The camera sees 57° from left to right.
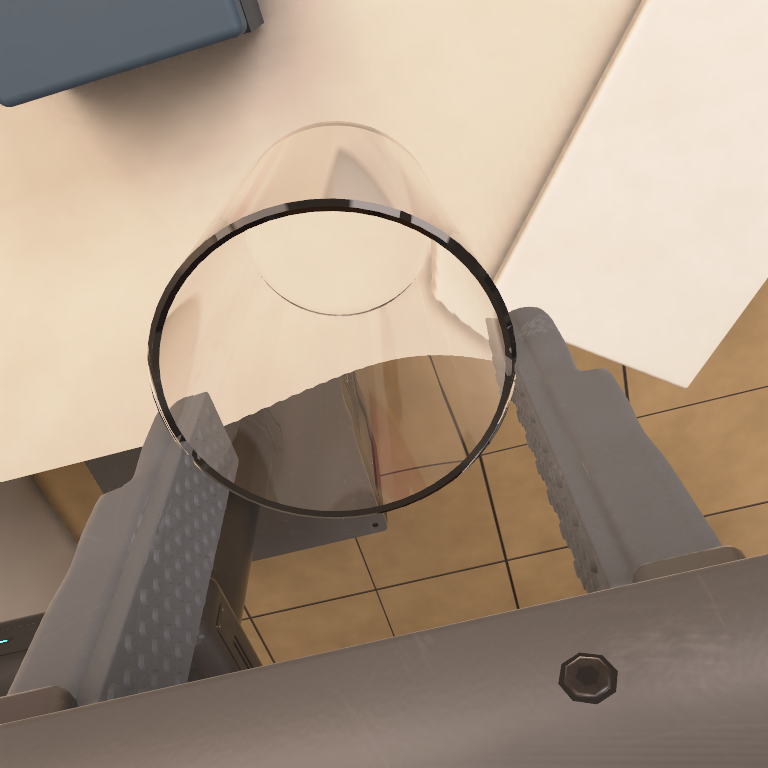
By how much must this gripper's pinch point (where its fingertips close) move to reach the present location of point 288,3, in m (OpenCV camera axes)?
(-0.063, -0.275, 0.358)

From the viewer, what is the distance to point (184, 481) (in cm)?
13.1

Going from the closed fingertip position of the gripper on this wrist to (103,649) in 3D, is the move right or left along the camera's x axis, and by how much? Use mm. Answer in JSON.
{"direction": "left", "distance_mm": 32}

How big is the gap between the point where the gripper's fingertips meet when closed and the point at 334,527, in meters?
1.195

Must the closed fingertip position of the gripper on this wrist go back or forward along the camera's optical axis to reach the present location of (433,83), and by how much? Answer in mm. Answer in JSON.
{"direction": "forward", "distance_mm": 389}

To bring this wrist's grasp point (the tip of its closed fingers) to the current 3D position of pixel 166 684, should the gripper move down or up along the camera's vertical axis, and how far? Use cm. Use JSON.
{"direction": "down", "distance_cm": 4.3}

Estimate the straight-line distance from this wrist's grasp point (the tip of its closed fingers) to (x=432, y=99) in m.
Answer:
0.454

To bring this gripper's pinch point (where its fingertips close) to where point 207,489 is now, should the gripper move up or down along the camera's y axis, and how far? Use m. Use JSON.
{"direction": "down", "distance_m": 0.019}

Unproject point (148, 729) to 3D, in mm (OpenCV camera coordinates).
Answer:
(-22, 32, 67)

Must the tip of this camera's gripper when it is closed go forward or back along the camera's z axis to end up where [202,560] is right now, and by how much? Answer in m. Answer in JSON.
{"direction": "back", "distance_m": 0.024}

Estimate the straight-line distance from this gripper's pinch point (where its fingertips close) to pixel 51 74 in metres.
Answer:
0.387

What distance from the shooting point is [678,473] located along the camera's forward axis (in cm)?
166.8

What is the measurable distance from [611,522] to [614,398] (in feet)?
0.089

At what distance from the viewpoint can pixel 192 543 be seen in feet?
0.419

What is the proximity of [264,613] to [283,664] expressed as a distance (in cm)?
189.3

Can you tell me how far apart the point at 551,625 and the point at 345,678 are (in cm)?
1.9

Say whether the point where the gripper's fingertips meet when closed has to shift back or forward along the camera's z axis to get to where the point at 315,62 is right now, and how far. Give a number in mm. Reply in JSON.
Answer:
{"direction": "forward", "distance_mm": 378}

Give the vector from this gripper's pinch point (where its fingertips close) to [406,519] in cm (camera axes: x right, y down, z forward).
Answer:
(5.9, 32.3, 155.2)

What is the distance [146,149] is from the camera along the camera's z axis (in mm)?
560

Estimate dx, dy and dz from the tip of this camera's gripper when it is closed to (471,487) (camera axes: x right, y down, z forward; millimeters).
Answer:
(210, 240, 1510)
